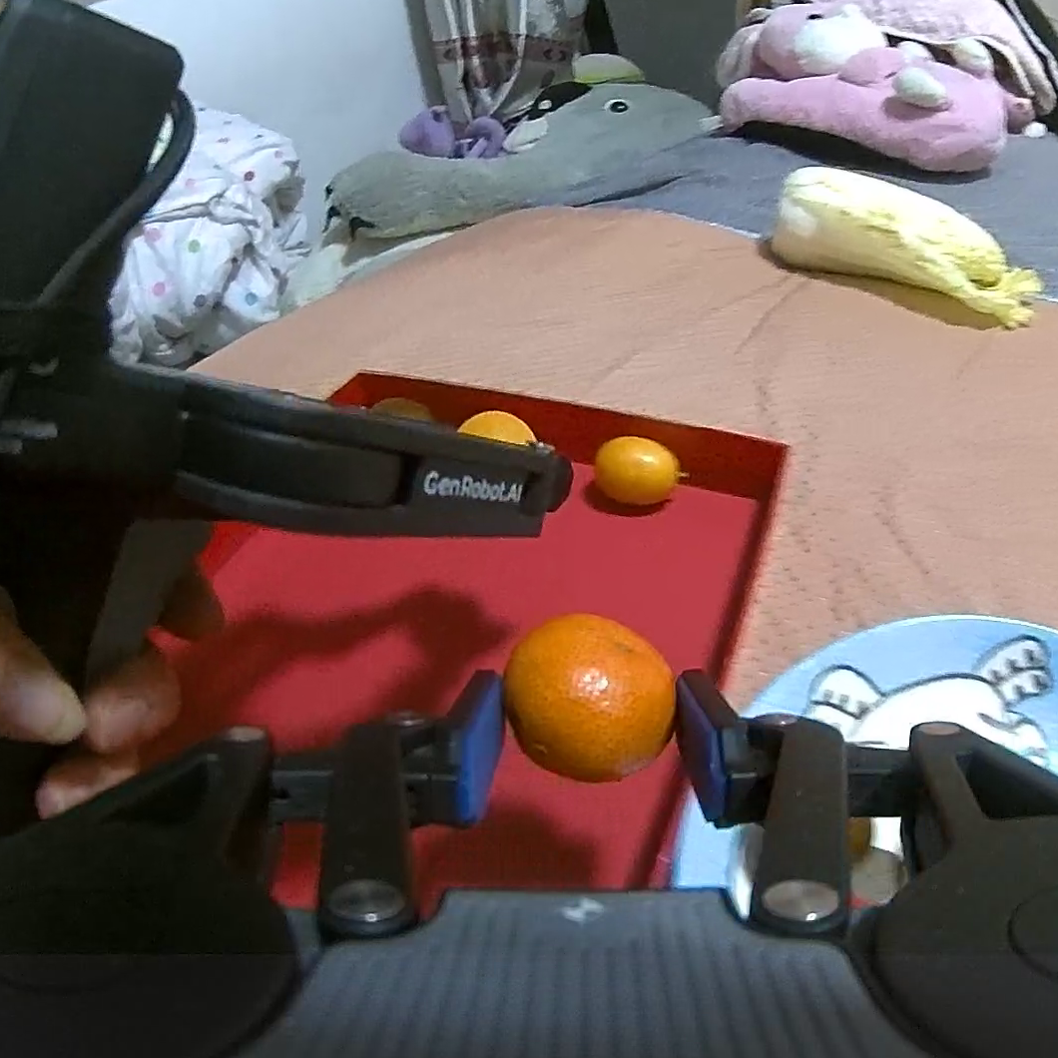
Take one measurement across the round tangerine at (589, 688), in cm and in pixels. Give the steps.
Actual size ≈ 3.2 cm
Edges: (589, 614), (589, 783)
Apparent size = 783 − 614 = 169 px
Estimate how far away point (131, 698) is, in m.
0.128
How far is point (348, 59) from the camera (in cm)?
130.0
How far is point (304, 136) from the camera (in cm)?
129.9
